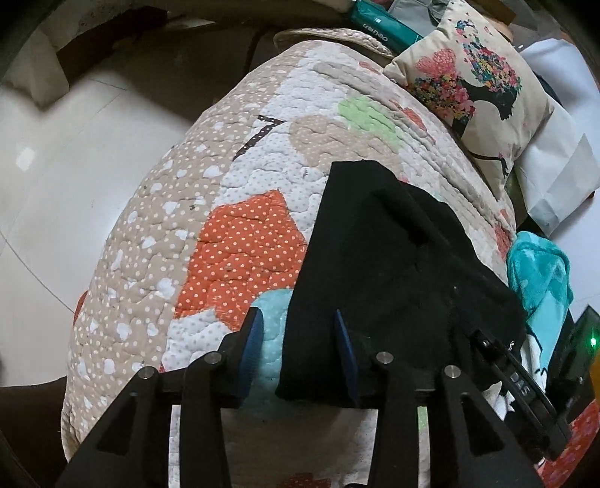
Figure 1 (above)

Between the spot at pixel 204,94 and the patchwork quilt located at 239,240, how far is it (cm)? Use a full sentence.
The estimated distance from the spot at pixel 204,94 to the patchwork quilt located at 239,240 is 68.4 cm.
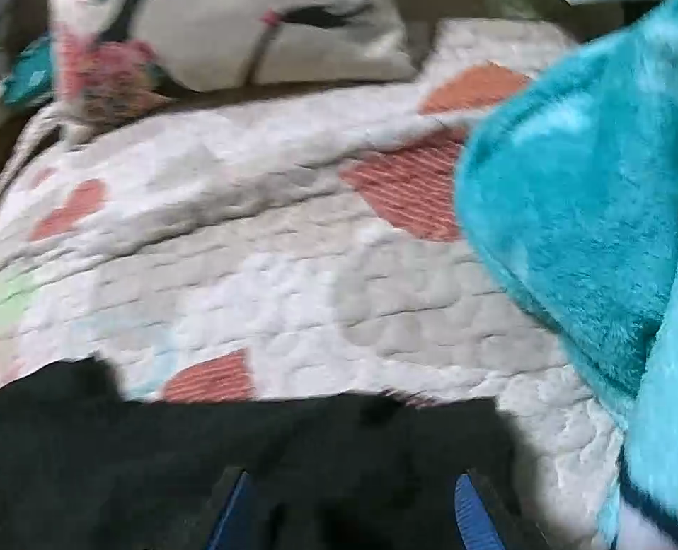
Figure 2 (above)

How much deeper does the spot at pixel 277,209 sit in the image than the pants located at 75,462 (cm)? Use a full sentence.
Taking the pants located at 75,462 as the reference, the spot at pixel 277,209 is farther away by 8.3 cm.
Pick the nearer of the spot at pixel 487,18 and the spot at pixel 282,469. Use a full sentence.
Of the spot at pixel 487,18 and the spot at pixel 282,469, nearest the camera position is the spot at pixel 282,469.
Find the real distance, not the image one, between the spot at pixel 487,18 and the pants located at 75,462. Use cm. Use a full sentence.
Going straight from the spot at pixel 487,18 to the pants located at 75,462 covers 47.6 cm.
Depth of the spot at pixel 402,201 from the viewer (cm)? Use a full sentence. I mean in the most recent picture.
From where the picture was taken, the spot at pixel 402,201 is about 25.3 cm away.
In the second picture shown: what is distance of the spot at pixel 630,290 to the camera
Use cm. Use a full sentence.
The range from the camera to the spot at pixel 630,290 is 13.4 cm.
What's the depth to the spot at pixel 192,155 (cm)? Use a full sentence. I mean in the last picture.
The range from the camera to the spot at pixel 192,155 is 33.2 cm.
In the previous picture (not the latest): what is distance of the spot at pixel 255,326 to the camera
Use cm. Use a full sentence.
From where the picture was taken, the spot at pixel 255,326 is about 10.6 cm away.
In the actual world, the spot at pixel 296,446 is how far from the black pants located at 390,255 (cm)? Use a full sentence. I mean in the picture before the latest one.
A string stretched from the spot at pixel 296,446 to the black pants located at 390,255 would measure 14.6 cm.
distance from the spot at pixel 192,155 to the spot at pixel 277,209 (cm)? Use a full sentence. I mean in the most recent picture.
Measured in 3D, the distance from the spot at pixel 192,155 to the spot at pixel 277,209 is 11.3 cm.
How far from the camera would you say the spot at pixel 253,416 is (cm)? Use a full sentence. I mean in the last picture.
By my estimate, the spot at pixel 253,416 is 19.2 cm from the camera.
